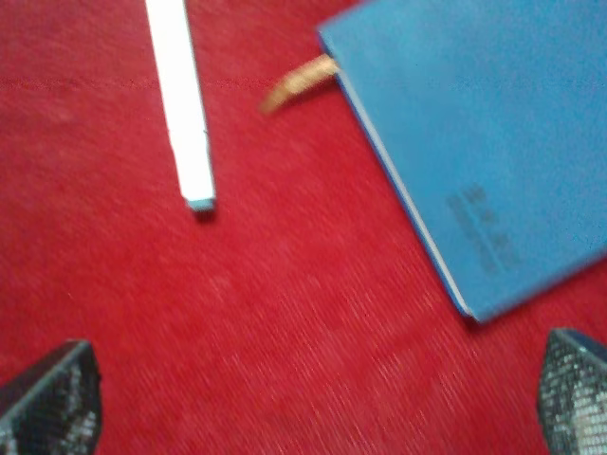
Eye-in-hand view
What's the forward offset of the white pen from the fingertips along the tool axis? -> 18.0 centimeters
Distance from the jaw tips to the blue notebook along the approach axis? -> 16.7 centimeters
What's the depth of the orange ribbon in this frame? -> 28.1 centimeters
Would a move to the left bring the gripper in line with the blue notebook? -> no
